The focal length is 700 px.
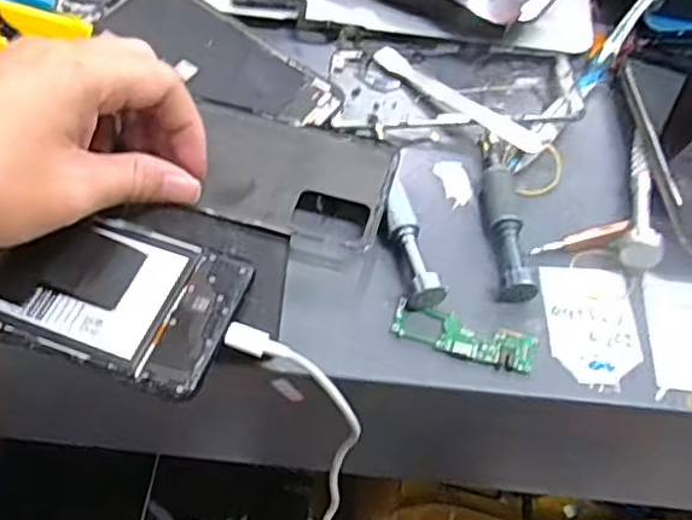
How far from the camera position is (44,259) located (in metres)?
0.31

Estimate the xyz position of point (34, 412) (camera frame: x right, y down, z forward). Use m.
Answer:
(-0.322, 0.158, 0.707)

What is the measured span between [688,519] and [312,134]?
22.91 inches

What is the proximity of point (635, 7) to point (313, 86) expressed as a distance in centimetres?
19.7

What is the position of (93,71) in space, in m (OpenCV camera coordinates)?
(-0.102, -0.076, 0.277)

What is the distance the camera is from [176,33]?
0.41m

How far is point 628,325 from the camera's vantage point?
333 mm

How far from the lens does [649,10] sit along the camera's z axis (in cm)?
43.5

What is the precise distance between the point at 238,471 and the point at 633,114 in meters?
0.56

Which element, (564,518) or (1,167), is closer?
(1,167)

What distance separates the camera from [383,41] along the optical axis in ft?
1.42

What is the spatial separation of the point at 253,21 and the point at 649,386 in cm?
30.4

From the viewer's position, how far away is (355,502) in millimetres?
769

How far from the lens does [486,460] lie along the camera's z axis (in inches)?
28.05

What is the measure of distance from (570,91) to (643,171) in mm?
63

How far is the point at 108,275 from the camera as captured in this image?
308 mm

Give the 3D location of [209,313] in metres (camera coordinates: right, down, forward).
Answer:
(-0.059, 0.023, 0.299)

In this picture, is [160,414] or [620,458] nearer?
[620,458]

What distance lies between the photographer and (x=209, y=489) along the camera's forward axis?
762mm

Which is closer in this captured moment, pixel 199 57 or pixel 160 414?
pixel 199 57

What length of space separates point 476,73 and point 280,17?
0.12 meters

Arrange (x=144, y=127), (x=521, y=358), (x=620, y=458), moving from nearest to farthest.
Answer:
(x=521, y=358), (x=144, y=127), (x=620, y=458)

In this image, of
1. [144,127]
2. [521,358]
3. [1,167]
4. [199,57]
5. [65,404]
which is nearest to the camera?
[1,167]
